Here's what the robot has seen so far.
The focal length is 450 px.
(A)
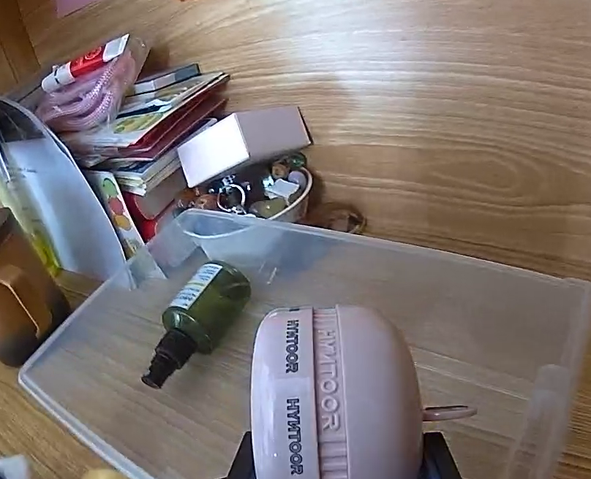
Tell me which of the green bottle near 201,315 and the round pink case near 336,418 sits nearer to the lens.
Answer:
round pink case
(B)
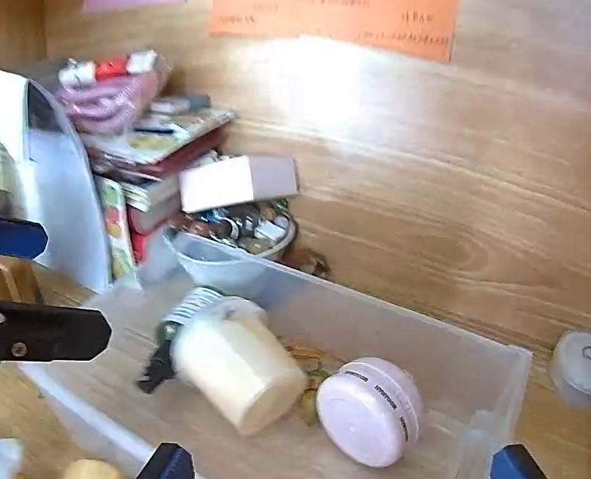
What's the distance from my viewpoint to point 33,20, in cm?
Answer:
44.0
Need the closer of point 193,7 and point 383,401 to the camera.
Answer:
point 383,401
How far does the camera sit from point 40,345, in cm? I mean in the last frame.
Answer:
12.9
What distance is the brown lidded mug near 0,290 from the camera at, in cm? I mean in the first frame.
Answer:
29.9
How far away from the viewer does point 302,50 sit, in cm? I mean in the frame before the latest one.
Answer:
31.8
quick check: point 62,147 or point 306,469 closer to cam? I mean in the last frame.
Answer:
point 306,469
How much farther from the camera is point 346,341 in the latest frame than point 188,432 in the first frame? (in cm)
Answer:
5.0
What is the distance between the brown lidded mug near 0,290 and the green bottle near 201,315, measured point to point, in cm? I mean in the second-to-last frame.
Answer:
17.6
